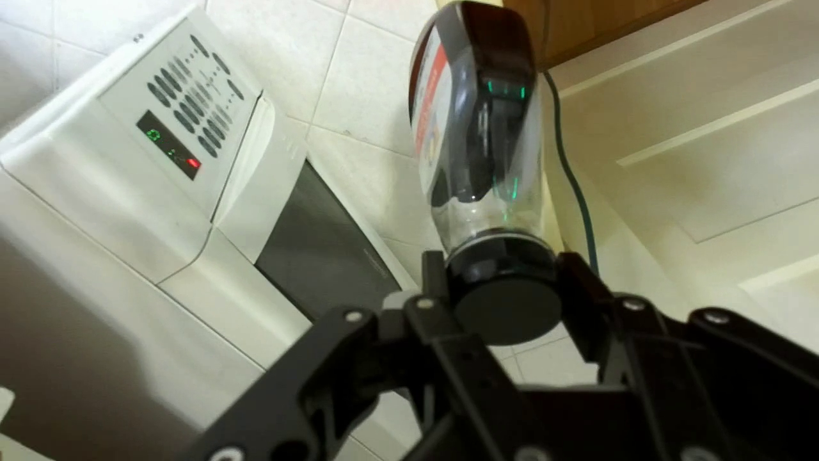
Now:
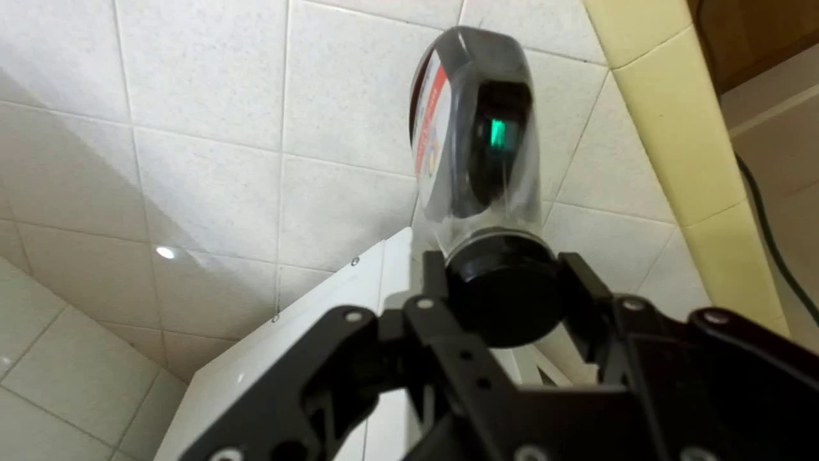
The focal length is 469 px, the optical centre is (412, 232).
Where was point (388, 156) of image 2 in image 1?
out of view
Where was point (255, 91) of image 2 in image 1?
out of view
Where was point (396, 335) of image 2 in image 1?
on the gripper
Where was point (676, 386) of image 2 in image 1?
on the gripper
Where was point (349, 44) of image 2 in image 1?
out of view
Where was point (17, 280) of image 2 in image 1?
out of view
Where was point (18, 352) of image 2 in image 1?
out of view
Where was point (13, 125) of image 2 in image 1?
out of view
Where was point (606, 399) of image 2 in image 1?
on the gripper
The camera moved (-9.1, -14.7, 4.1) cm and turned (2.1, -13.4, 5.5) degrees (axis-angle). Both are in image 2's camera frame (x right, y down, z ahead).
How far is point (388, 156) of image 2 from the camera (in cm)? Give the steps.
Match in image 1: out of view, so can't triangulate
Depth by eye ≈ 35.3 cm
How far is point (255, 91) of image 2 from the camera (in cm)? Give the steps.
Match in image 1: out of view, so can't triangulate
Depth by eye ≈ 32.7 cm
